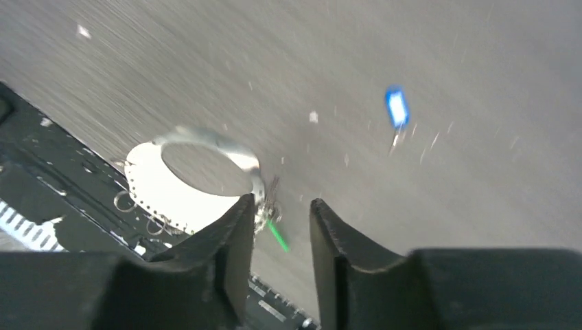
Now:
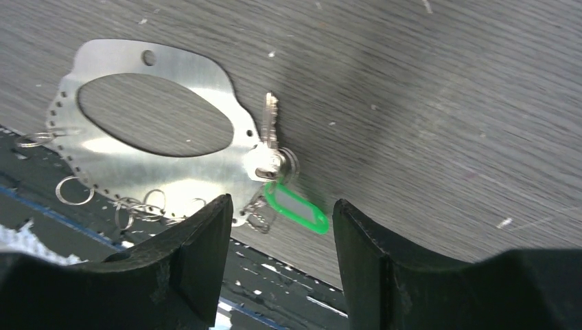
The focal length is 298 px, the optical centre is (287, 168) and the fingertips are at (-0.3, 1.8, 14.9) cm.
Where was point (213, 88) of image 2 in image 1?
[248, 165]
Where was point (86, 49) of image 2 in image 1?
[184, 127]
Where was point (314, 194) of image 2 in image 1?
[284, 231]
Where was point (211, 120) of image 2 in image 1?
[240, 181]
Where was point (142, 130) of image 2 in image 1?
[195, 176]
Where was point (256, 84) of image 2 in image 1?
[271, 169]
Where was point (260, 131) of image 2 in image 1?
[265, 192]
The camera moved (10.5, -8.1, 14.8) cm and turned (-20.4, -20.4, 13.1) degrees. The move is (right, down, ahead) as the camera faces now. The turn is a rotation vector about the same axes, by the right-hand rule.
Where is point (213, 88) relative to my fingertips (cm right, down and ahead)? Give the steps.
Match in image 1: (248, 165)
Lens distortion: small
With the camera's turn undone = (248, 165) rotated by (20.4, 20.4, -13.1) degrees = (344, 50)
Shift in x = 344 − 213 = 131 px
Pixels from centre = 344 − 287 = 57 px
Depth = (focal length × move right − pixels from centre × move ahead) ÷ shift = (298 × 10.5 − 57 × 14.8) ÷ 131 = (3129 − 843.6) ÷ 131 = 2285.4 ÷ 131 = 17.4 cm
Right of the camera = (x − centre x) × depth ÷ focal length = (213 − 287) × 17.4 ÷ 298 = -4.3 cm
Down from the camera = (y − centre y) × depth ÷ focal length = (88 − 168) × 17.4 ÷ 298 = -4.7 cm
From the fingertips = (right, down, depth) − fingertips = (-4.3, -4.7, 17.4) − (-0.3, 1.8, 14.9) = (-4.0, -6.5, 2.5) cm
If I closed now, would that point be between the fingertips? no
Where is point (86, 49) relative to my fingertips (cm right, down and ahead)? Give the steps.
Match in image 1: (184, 127)
Lens distortion: small
With the camera's turn undone = (184, 127) rotated by (20.4, 20.4, -13.1) degrees = (270, 29)
Shift in x = 270 − 86 = 184 px
Pixels from centre = 270 − 287 = -17 px
Depth = (focal length × move right − pixels from centre × move ahead) ÷ shift = (298 × 10.5 − (-17) × 14.8) ÷ 184 = (3129 − (-251.6)) ÷ 184 = 3380.6 ÷ 184 = 18.4 cm
Right of the camera ≈ -12.6 cm
Down from the camera ≈ -7.4 cm
From the fingertips = (right, down, depth) − fingertips = (-12.6, -7.4, 18.4) − (-0.3, 1.8, 14.9) = (-12.3, -9.2, 3.5) cm
If I closed now, would that point be between the fingertips? no
